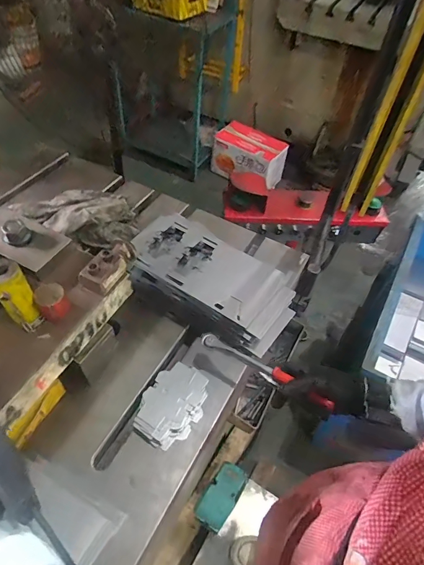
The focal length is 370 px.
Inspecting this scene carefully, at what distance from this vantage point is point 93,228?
78.6cm

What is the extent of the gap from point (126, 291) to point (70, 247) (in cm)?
11.3

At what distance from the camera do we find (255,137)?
264.3 centimetres

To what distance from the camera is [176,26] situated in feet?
7.214

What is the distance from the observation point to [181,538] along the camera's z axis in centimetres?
116.7

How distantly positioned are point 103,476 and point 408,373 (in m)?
1.220

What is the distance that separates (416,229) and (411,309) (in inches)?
12.37

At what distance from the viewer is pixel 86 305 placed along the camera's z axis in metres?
0.550

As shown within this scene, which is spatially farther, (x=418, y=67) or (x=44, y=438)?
(x=418, y=67)

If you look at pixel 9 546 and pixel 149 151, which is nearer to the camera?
pixel 9 546

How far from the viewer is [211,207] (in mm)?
2536

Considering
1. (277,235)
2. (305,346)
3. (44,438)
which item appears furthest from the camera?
(305,346)

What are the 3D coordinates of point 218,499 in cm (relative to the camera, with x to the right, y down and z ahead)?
(2.0, 65.7, 112.3)

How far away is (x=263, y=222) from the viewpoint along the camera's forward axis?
51.12 inches

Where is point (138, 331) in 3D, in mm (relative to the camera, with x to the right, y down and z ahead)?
(-136, 90, 687)

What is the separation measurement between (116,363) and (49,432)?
0.142 metres

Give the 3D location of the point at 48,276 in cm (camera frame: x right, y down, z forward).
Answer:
(-25.8, -0.9, 58.6)

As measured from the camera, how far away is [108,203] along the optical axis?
2.653ft

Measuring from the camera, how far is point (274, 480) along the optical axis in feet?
4.261

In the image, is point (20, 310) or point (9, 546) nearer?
point (9, 546)

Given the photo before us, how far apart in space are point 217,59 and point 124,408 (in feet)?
8.377

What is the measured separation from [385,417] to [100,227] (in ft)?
2.062

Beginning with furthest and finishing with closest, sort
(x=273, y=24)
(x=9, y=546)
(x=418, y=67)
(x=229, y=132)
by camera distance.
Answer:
(x=229, y=132)
(x=273, y=24)
(x=418, y=67)
(x=9, y=546)
